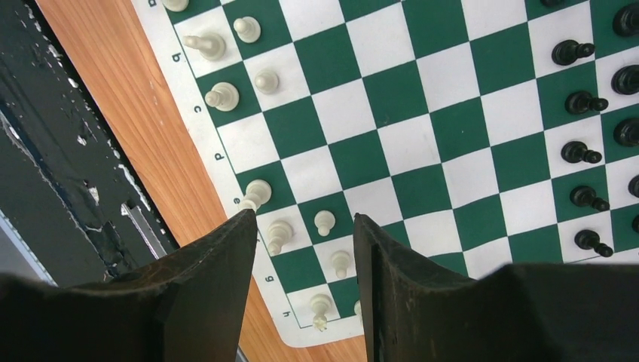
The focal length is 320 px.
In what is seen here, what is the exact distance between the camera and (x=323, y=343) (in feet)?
0.95

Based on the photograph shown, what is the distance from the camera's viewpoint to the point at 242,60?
22.3cm

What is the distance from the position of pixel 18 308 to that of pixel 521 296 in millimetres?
53

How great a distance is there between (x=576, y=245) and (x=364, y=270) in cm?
23.5

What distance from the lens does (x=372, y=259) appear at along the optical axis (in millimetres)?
91

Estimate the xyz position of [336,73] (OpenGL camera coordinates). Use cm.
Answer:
(1.4, 7.3, -22.2)

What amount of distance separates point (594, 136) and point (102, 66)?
1.160ft

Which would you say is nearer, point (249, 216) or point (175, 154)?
point (249, 216)

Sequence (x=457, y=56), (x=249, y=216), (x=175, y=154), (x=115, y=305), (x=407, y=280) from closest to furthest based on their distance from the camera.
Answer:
(x=115, y=305), (x=407, y=280), (x=249, y=216), (x=457, y=56), (x=175, y=154)

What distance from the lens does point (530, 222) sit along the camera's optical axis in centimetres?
24.5

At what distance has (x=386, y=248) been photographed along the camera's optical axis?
0.10 metres

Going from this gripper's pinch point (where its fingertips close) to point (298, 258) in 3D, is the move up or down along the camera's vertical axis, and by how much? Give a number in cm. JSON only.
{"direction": "down", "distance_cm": 4.7}

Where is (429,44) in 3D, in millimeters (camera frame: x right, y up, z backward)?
(75, 89, -213)

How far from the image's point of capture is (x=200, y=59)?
0.23 metres

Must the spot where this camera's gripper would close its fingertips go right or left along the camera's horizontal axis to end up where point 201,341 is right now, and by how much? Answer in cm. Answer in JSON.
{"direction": "left", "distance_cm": 2.2}

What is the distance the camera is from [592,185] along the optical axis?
0.23 metres

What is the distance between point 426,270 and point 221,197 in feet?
0.66

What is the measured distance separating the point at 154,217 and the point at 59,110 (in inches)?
4.20

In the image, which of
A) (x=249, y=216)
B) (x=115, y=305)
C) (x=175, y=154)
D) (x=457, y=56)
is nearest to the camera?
(x=115, y=305)

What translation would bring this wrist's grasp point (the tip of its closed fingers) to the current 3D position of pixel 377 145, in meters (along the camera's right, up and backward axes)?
(0.050, 0.042, -0.085)

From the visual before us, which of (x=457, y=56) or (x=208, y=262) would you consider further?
(x=457, y=56)

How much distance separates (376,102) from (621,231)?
8.32 inches

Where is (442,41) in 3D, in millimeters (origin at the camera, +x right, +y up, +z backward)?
(83, 91, -212)

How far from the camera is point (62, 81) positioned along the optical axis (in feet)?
0.78

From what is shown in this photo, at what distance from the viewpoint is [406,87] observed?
0.22 meters

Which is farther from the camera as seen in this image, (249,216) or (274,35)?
(274,35)

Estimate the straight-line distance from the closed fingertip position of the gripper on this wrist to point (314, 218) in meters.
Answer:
0.11
